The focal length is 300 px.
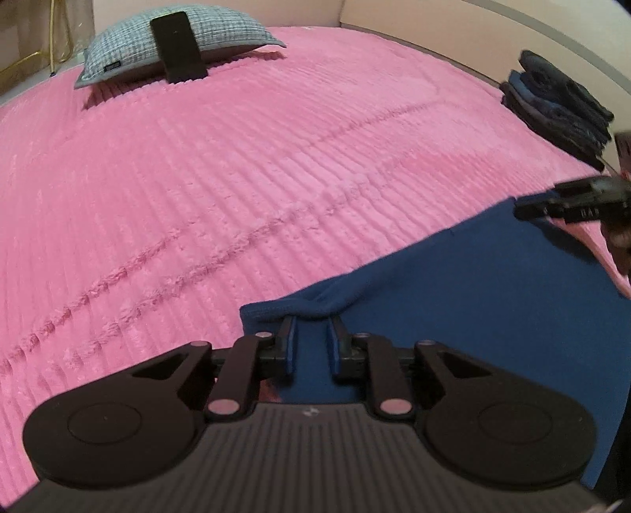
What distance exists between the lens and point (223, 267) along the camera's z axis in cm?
18.8

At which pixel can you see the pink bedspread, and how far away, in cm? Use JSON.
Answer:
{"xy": [237, 178], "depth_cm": 24.8}

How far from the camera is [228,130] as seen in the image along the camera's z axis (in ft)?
0.999

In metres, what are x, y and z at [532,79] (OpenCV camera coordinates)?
(0.586, -0.461, 0.506)

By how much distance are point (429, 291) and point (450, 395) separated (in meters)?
0.121

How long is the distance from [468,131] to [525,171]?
118 mm

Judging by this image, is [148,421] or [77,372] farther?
[77,372]

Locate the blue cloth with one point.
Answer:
(473, 296)

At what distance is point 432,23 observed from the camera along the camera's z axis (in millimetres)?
857

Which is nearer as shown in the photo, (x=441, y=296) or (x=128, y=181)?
(x=441, y=296)

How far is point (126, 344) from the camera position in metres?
0.144

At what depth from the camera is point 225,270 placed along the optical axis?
0.187 m

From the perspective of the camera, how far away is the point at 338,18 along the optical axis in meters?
1.137

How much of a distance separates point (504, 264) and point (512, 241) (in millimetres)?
37

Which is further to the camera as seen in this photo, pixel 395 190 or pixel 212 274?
pixel 395 190

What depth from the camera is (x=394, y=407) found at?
0.196ft

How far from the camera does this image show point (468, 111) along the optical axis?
49.4 cm

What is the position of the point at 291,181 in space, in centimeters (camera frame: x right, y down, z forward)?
(-1.8, -6.3, 25.3)

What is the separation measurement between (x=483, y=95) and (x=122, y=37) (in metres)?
0.884
